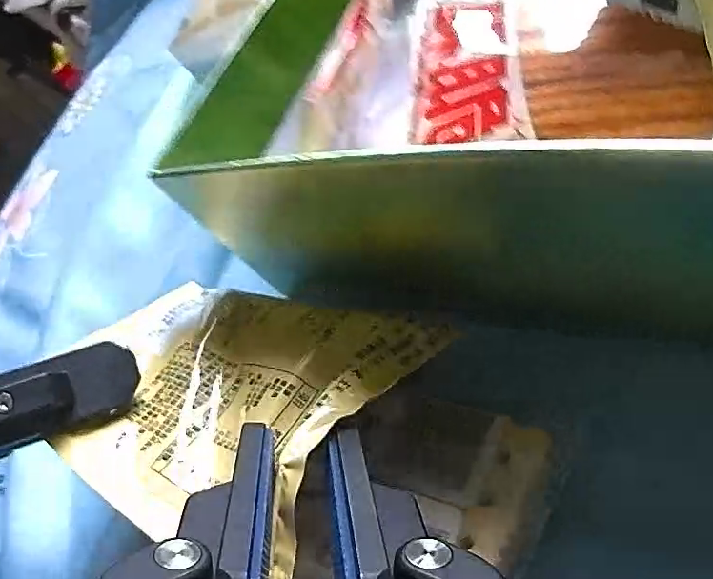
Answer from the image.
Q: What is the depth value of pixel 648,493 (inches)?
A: Maybe 5 in.
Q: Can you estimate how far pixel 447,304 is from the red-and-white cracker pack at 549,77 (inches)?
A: Looks like 3 in.
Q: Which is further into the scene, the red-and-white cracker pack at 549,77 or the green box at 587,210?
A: Probably the red-and-white cracker pack.
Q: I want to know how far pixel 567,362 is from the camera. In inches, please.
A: Its depth is about 6 in.
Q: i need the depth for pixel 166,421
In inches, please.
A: 6 in.
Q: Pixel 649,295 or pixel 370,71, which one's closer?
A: The closer one is pixel 649,295.
